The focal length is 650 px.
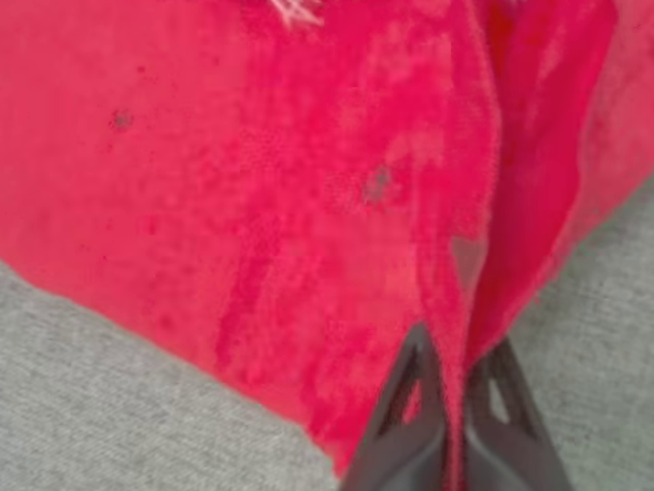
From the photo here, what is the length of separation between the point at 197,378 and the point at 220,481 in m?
0.022

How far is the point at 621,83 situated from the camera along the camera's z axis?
0.125 metres

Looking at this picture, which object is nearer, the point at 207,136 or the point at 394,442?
the point at 394,442

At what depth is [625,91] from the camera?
0.125m

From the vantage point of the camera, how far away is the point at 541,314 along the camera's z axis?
0.125 metres

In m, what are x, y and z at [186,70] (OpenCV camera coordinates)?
(-0.030, -0.039, 0.156)

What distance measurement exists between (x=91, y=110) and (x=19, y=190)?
25mm

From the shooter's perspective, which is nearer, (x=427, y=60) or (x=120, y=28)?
(x=427, y=60)

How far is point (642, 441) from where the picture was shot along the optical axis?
11.5 centimetres

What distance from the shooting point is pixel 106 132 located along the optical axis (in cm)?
15.8

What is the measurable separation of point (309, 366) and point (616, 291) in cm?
6.4

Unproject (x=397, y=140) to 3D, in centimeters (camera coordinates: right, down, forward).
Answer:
(1.5, -2.2, 13.5)

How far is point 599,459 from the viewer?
0.117m

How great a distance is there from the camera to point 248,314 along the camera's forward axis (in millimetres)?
140

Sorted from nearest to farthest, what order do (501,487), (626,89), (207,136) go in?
1. (501,487)
2. (626,89)
3. (207,136)

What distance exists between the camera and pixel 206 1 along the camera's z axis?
6.20 inches

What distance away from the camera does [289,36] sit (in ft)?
0.493

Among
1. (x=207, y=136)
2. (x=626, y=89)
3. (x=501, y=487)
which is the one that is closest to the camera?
(x=501, y=487)

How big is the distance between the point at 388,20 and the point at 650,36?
55mm

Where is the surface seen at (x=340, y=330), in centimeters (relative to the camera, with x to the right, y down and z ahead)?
(0.3, 1.7, 13.1)

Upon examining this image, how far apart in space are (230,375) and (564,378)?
0.227 ft

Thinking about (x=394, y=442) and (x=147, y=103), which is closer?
(x=394, y=442)
